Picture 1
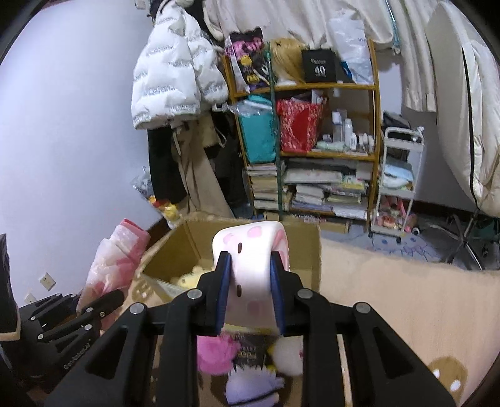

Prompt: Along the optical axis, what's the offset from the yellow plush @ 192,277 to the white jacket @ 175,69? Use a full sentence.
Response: Relative to the yellow plush @ 192,277, the white jacket @ 175,69 is further back by 11.8 inches.

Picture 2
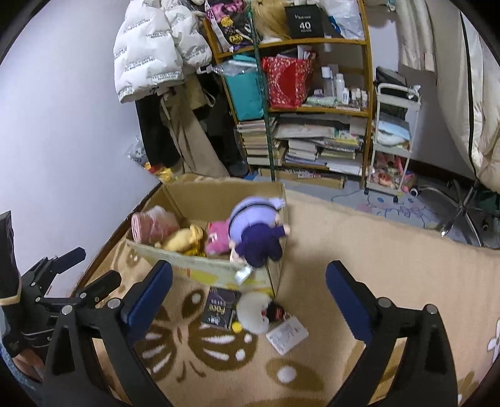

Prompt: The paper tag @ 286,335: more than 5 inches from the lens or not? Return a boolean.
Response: True

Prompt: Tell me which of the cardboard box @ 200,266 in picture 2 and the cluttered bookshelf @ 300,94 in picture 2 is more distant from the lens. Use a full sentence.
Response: Between the cardboard box @ 200,266 in picture 2 and the cluttered bookshelf @ 300,94 in picture 2, the one lying at greater depth is the cluttered bookshelf.

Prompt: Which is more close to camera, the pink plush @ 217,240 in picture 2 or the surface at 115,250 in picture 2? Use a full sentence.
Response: Of the pink plush @ 217,240 in picture 2 and the surface at 115,250 in picture 2, the lower depth value goes to the pink plush @ 217,240 in picture 2.

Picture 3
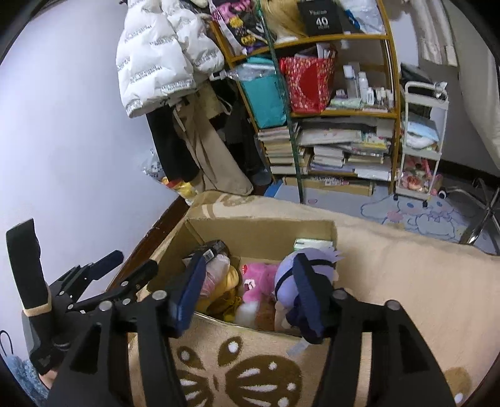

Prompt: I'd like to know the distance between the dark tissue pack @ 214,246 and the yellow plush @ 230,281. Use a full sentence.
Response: The dark tissue pack @ 214,246 and the yellow plush @ 230,281 are 2.5 inches apart.

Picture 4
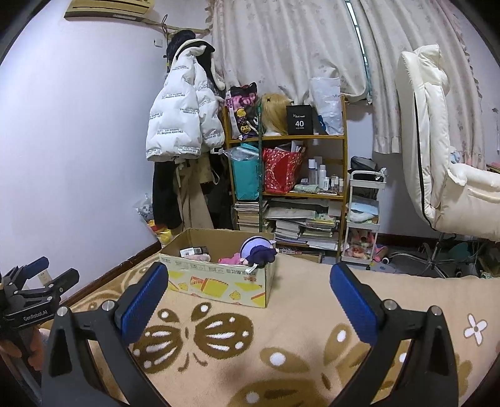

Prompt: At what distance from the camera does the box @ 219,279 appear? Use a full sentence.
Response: The box @ 219,279 has a depth from the camera of 14.2 inches.

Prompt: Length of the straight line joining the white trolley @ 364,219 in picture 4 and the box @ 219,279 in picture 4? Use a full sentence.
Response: The white trolley @ 364,219 in picture 4 and the box @ 219,279 in picture 4 sit about 34.0 inches from each other.

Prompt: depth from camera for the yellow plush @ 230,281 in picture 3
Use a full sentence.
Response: The distance from the camera to the yellow plush @ 230,281 in picture 3 is 11.7 inches.

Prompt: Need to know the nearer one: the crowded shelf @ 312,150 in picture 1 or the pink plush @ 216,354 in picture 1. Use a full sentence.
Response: Of the crowded shelf @ 312,150 in picture 1 and the pink plush @ 216,354 in picture 1, the one in front from the camera's view is the pink plush.

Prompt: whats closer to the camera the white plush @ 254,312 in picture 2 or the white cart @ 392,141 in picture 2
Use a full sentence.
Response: Of the white cart @ 392,141 in picture 2 and the white plush @ 254,312 in picture 2, the one nearer the lens is the white plush.

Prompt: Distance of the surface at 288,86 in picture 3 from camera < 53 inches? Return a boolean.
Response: True

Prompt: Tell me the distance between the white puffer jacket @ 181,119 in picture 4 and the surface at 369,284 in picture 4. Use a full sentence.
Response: The surface at 369,284 in picture 4 lies at a distance from the white puffer jacket @ 181,119 in picture 4 of about 39.6 inches.

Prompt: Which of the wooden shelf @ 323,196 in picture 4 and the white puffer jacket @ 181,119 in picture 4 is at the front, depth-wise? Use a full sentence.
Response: Comparing the wooden shelf @ 323,196 in picture 4 and the white puffer jacket @ 181,119 in picture 4, the smaller distance from the camera belongs to the white puffer jacket.

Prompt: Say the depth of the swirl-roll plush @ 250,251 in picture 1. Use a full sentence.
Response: The image puts the swirl-roll plush @ 250,251 in picture 1 at a depth of 4.5 inches.

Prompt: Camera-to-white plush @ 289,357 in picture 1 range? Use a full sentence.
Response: Seen from the camera, the white plush @ 289,357 in picture 1 lies at a depth of 7.2 inches.

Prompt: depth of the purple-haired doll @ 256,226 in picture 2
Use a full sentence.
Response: The camera is separated from the purple-haired doll @ 256,226 in picture 2 by 8.2 inches.

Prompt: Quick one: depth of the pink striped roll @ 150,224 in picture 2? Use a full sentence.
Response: The distance between the lens and the pink striped roll @ 150,224 in picture 2 is 10.9 inches.

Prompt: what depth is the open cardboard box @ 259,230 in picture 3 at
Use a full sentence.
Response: The open cardboard box @ 259,230 in picture 3 lies at roughly 11.0 inches from the camera.

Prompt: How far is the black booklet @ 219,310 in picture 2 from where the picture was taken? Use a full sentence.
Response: Looking through the camera, the black booklet @ 219,310 in picture 2 is about 10.1 inches away.

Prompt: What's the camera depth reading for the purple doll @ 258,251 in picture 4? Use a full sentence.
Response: The purple doll @ 258,251 in picture 4 has a depth from the camera of 13.4 inches.

